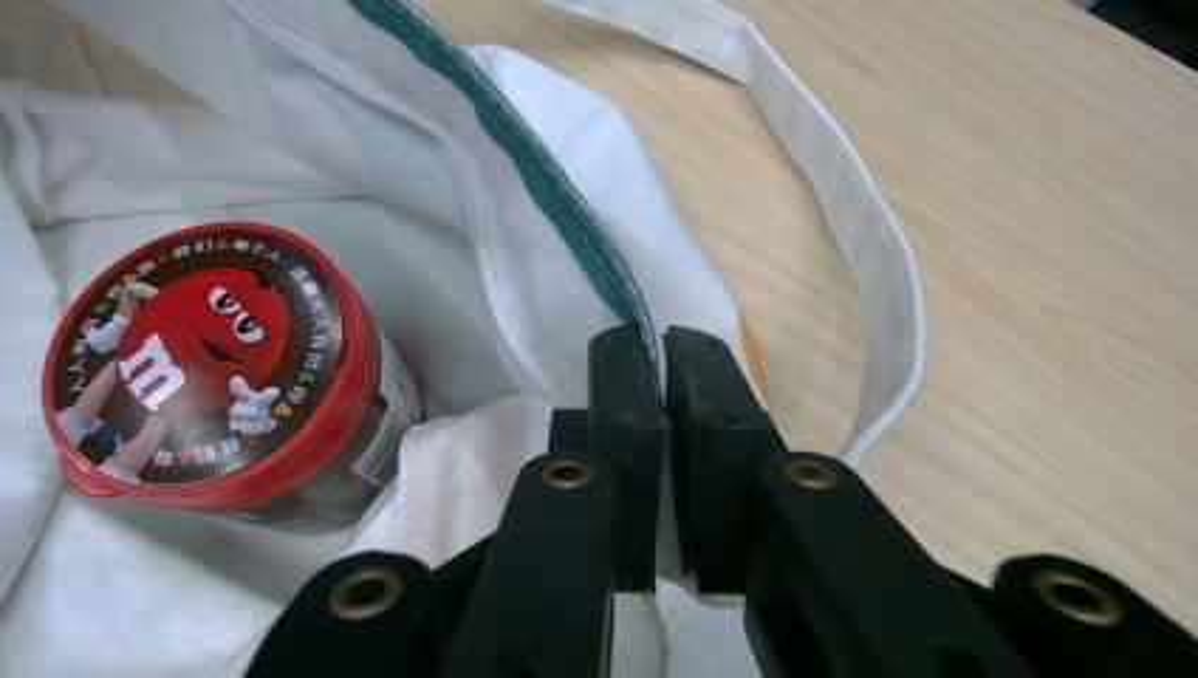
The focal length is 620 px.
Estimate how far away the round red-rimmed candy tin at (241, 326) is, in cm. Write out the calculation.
True span ≈ 6.4 cm
Edges: (211, 509), (259, 225)
Span in pixels = √((259 − 211)² + (509 − 225)²) = 288 px
Depth = focal length × true span ÷ span in pixels = 620 × 6.4 ÷ 288 = 13.8 cm
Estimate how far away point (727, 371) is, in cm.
9.1
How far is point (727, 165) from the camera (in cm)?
25.5
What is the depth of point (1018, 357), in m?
0.23
